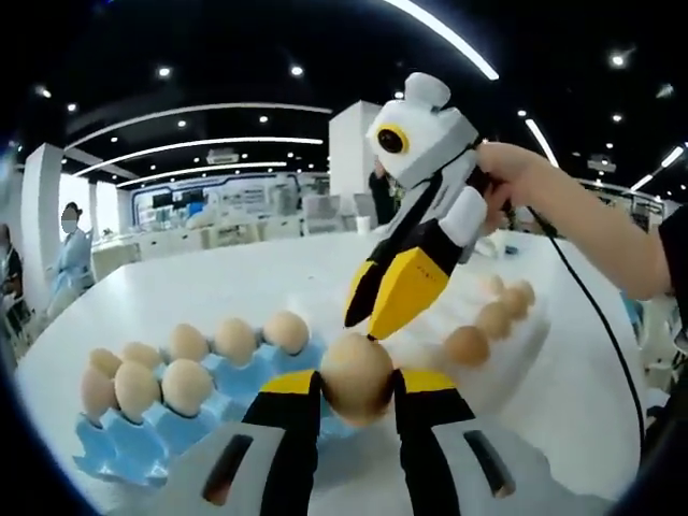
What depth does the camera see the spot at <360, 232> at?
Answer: 1.086 m
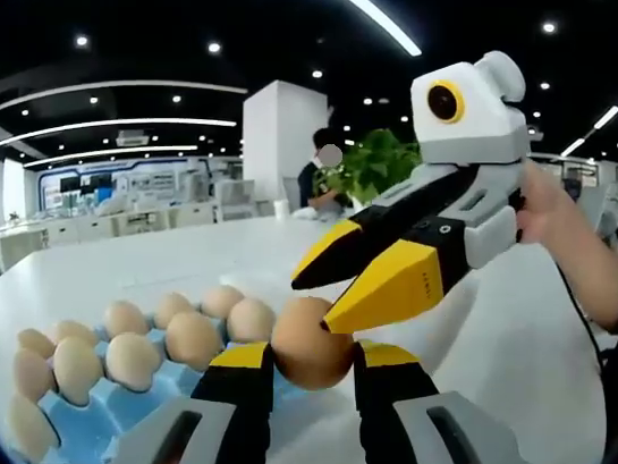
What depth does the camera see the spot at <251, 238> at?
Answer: 0.685 m
